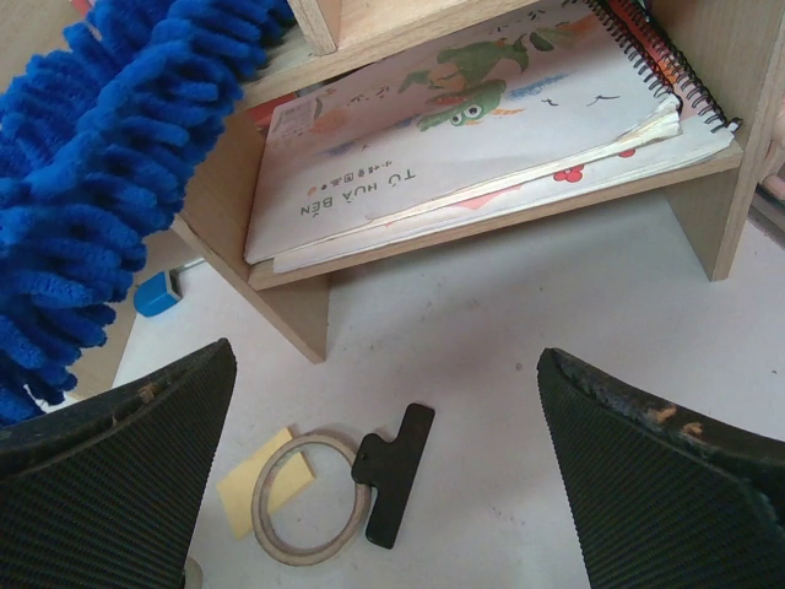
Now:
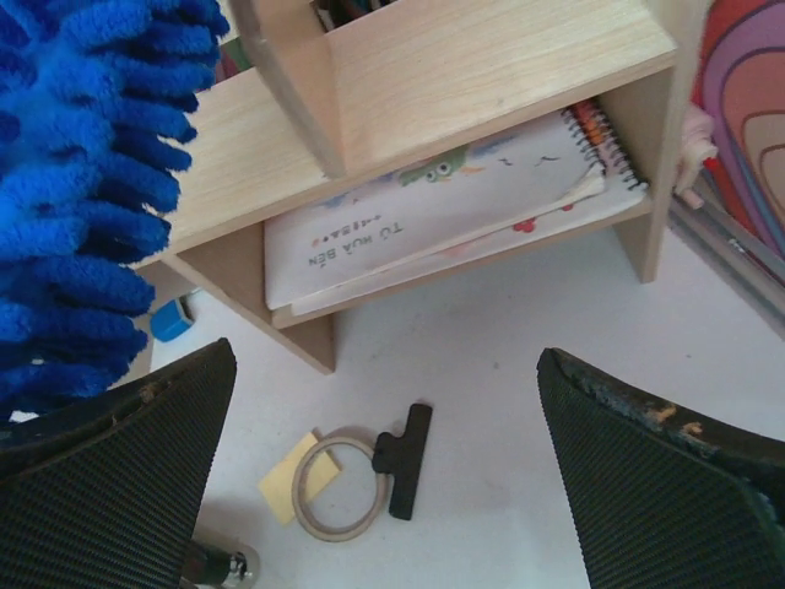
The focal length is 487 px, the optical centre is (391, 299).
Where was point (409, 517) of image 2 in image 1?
[390, 544]
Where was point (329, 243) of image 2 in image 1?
[327, 191]
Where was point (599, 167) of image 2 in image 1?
[673, 101]
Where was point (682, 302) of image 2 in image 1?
[764, 306]
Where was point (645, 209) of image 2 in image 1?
[731, 161]
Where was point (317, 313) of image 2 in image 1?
[302, 272]
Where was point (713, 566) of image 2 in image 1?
on the gripper
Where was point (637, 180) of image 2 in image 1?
[722, 121]
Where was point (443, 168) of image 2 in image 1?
[472, 111]
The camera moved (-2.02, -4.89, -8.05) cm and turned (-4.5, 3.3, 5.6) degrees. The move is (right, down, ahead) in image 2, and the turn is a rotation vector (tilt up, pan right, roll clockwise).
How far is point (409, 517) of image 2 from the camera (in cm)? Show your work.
Same point in image 1: (390, 544)
Lens distortion: small
With the camera's turn undone = (390, 544) rotated by (4.5, -3.3, -5.6) degrees = (384, 498)
Disparity in x = 384 - 409 = -25 px
Pixels from centre = 384 - 391 = -7 px
Depth = (focal length × move right - pixels from centre × move ahead) / disparity = (487 × (-2.02) - (-7) × (-8.05)) / (-25) = (-983.74 - 56.35) / (-25) = -1040.09 / (-25) = 41.6 cm
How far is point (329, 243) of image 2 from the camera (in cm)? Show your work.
Same point in image 1: (327, 191)
Lens distortion: small
With the camera's turn undone = (327, 191) rotated by (4.5, -3.3, -5.6) degrees = (284, 157)
Disparity in y = 157 - 243 = -86 px
Pixels from centre = 157 - 299 = -142 px
Depth = (focal length × move down - pixels from centre × move ahead) / disparity = (487 × (-4.89) - (-142) × (-8.05)) / (-86) = (-2381.43 - 1143.1) / (-86) = -3524.53 / (-86) = 41.0 cm
